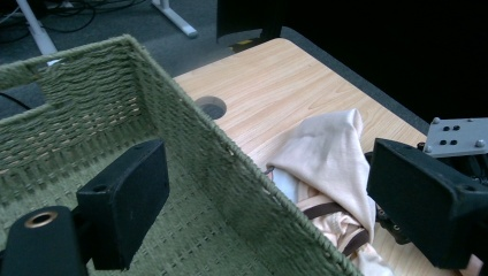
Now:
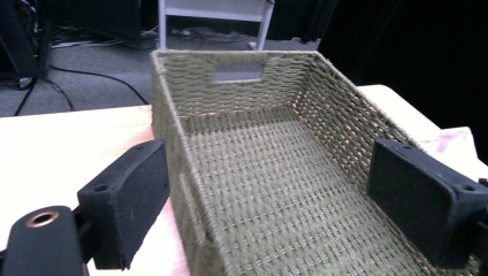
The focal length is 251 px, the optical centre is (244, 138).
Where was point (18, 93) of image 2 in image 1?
out of view
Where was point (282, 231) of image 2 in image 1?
out of view
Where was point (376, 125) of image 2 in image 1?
[219, 151]
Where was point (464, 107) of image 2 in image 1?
[383, 29]
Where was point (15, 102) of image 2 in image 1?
out of view
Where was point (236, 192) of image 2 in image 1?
out of view
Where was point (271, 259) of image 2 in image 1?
out of view
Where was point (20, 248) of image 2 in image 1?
on the gripper
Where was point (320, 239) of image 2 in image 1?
out of view
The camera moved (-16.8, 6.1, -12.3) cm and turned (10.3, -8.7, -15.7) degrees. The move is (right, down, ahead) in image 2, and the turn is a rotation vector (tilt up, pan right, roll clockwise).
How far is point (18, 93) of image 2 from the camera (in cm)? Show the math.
In image 1: out of view, so can't triangulate
Depth by eye ≈ 121.7 cm
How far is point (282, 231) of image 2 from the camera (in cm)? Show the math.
In image 1: out of view, so can't triangulate
Depth by eye ≈ 29.8 cm
